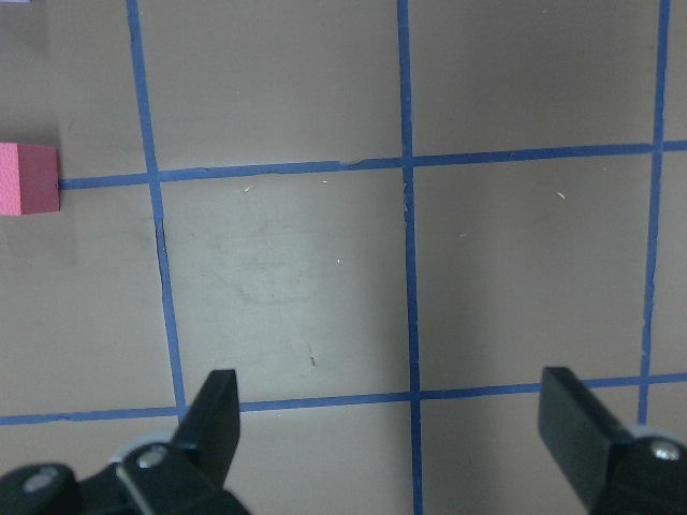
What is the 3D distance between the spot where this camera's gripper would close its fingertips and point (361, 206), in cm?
33.5

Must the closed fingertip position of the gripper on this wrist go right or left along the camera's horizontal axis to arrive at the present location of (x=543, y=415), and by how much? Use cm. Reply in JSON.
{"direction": "right", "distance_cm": 4.3}

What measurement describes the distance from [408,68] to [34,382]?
1.578 feet

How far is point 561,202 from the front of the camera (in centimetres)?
48.7

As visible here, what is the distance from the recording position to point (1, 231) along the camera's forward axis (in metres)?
0.478

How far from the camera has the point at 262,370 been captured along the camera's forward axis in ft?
1.676

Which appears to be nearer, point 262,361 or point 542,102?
point 542,102

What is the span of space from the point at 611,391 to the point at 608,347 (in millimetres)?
49

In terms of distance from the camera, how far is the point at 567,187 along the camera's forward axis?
19.06 inches

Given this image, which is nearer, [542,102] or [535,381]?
[542,102]

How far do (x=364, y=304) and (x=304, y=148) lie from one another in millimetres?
162

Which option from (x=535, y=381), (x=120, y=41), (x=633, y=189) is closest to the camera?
(x=120, y=41)

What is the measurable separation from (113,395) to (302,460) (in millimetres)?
206

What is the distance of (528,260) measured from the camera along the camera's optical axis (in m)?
0.497

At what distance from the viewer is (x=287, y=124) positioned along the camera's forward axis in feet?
1.533

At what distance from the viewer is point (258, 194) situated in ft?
1.570

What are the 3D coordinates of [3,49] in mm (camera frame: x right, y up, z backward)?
(-314, 186, -449)

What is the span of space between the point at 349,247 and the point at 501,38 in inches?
9.38

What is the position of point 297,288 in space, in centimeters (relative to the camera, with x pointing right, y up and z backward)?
(-5.4, -3.2, -49.6)

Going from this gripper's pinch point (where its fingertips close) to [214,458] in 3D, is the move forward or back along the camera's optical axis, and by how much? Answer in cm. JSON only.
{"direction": "back", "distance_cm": 3.9}

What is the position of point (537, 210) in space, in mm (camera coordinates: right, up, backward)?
(180, 44, -488)

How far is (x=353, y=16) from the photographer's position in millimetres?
452

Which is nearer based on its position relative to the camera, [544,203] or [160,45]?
[160,45]

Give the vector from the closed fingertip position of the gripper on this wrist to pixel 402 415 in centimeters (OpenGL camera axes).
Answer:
(4.0, -12.8, -36.5)

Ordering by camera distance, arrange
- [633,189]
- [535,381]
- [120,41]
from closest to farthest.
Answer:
[120,41]
[633,189]
[535,381]

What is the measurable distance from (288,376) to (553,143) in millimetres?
346

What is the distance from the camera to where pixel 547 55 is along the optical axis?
461 millimetres
